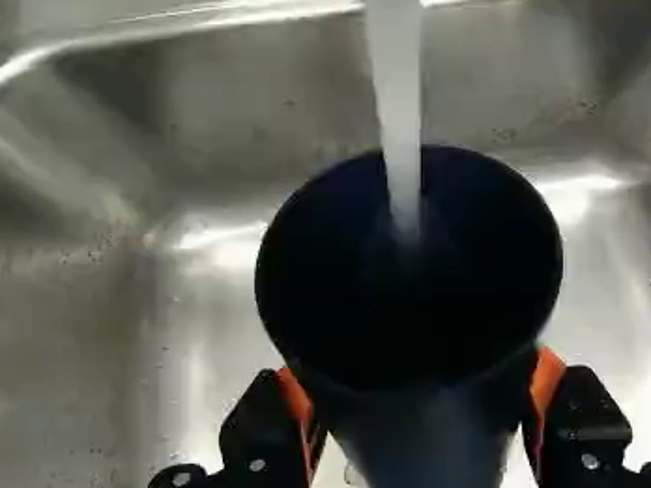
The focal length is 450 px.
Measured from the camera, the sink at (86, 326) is 14.4 in away.
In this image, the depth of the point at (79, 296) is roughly 14.3 in.
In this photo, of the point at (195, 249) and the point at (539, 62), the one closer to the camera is the point at (539, 62).
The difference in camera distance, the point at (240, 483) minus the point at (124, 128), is -9.7 in.
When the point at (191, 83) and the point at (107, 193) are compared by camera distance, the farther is the point at (107, 193).
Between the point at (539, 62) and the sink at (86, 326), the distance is 15.4 in.
